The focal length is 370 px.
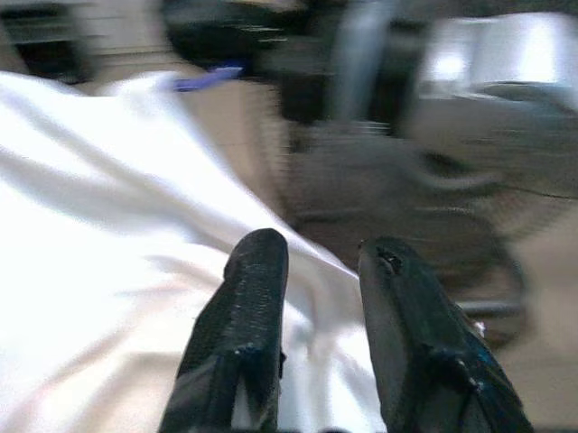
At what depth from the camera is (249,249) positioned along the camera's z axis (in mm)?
82

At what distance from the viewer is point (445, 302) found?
71 millimetres

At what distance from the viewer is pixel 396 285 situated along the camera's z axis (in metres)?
0.074

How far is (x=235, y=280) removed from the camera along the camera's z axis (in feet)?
0.239

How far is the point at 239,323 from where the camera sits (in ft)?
0.204

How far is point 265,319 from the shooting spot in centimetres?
6.3

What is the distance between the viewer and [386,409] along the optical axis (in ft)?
0.242

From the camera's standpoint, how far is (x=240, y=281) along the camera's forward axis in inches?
2.84
